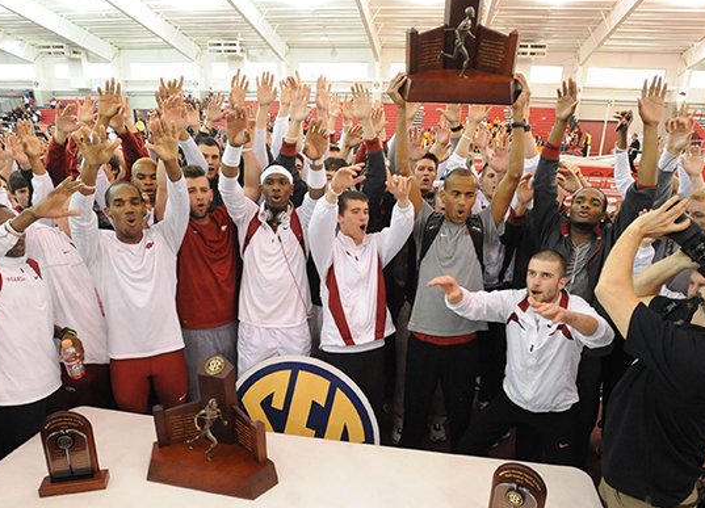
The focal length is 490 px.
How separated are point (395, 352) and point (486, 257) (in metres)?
0.92

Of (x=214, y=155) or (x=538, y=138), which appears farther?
(x=538, y=138)

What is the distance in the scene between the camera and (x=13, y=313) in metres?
2.23

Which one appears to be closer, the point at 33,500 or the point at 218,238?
the point at 33,500

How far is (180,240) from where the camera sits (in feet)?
8.98

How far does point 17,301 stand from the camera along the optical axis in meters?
2.25

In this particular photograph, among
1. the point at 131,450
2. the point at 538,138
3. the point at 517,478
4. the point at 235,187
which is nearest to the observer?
the point at 517,478

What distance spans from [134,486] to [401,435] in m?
1.80

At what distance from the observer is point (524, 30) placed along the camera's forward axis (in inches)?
654

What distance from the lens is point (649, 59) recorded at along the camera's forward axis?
1816 centimetres

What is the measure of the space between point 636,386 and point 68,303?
267cm

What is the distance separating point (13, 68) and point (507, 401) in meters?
26.9

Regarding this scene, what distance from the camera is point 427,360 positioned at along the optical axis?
2.77m

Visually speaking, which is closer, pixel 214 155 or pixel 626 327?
pixel 626 327

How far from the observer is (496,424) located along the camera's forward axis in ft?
8.03

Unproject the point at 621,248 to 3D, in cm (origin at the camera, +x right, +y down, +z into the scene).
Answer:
(92, -2, 164)

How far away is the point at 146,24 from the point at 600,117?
1710cm

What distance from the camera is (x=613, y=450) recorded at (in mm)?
1703

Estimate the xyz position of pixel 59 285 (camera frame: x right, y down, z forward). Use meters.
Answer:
(-1.54, 0.17, 2.60)

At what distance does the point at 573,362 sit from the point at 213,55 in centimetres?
2103

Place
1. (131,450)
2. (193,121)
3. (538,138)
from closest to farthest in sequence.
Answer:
1. (131,450)
2. (193,121)
3. (538,138)

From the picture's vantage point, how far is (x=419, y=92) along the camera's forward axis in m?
2.10

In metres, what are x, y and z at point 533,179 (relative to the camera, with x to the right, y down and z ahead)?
(1.11, -0.46, 2.96)
